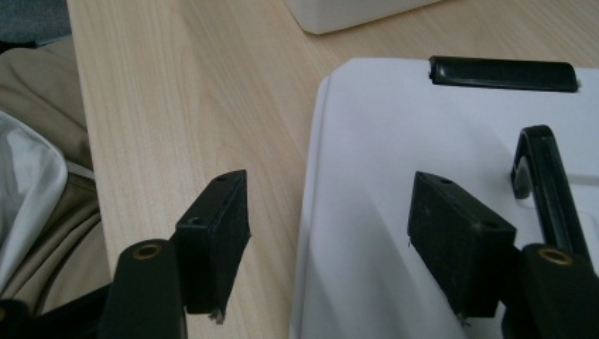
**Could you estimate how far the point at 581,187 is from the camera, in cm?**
13.2 cm

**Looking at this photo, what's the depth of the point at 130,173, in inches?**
6.7 in

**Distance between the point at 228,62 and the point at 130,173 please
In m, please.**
0.091 m

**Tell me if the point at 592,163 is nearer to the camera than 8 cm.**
no

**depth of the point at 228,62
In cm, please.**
20.0 cm

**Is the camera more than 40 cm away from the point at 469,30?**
no

